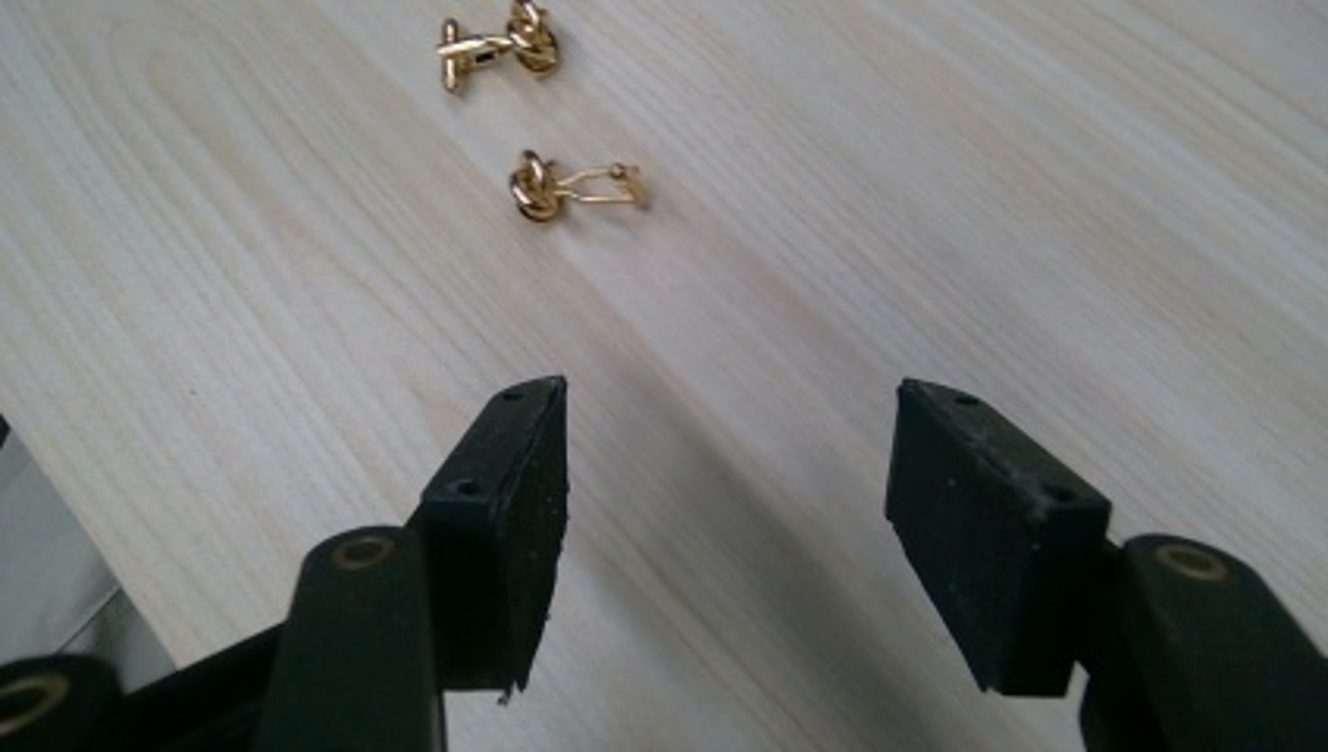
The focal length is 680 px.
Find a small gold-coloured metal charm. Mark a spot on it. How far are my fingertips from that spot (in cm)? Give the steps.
Where the fingertips would meet: pixel (716, 428), depth ≈ 11.2 cm
Small gold-coloured metal charm: pixel (540, 192), depth ≈ 13.6 cm
Forward = object depth − fingertip depth = 13.6 − 11.2 = 2.4 cm
Right of the fingertips ≈ -3.3 cm
Down from the fingertips ≈ -4.5 cm
Straight-line distance = √(forward² + right² + down²) = √(2.4² + (-3.3)² + (-4.5)²) = 6.1 cm
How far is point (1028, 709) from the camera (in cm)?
11.7
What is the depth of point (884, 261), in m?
0.13
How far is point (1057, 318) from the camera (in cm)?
12.8
